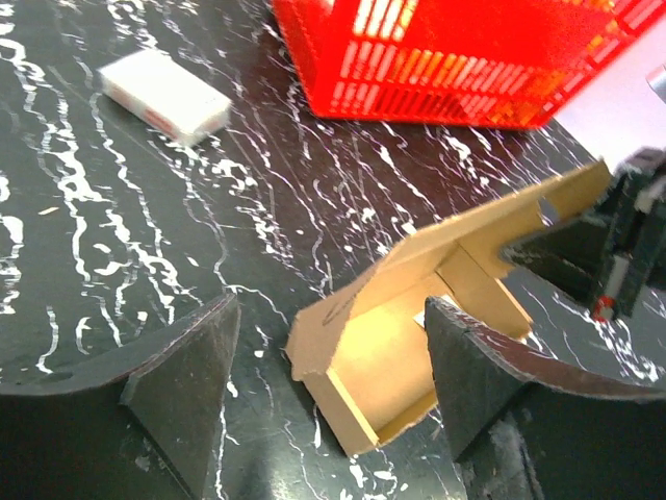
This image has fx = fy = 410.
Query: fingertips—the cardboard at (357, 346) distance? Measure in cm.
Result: About 19.6 centimetres straight-line.
